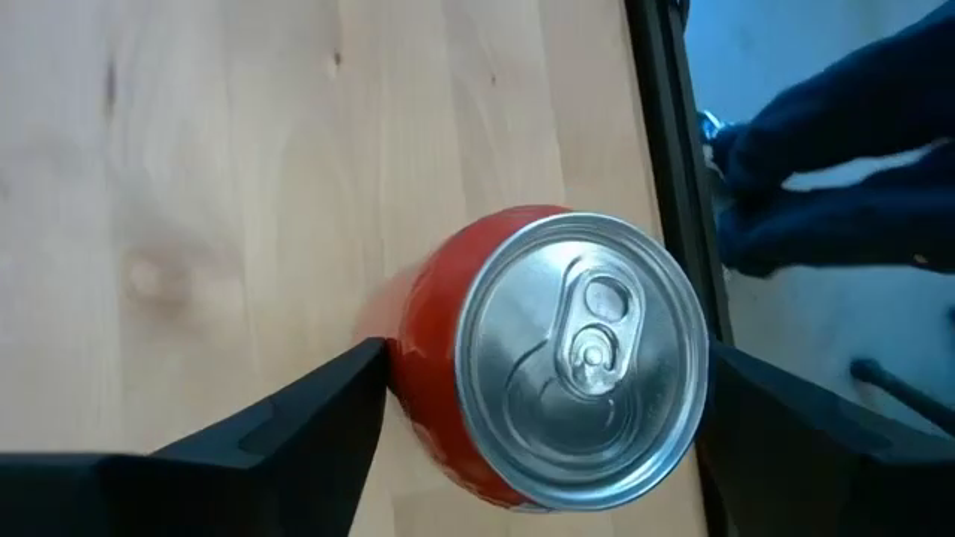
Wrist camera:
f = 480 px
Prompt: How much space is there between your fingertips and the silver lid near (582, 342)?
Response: About 0.027 m

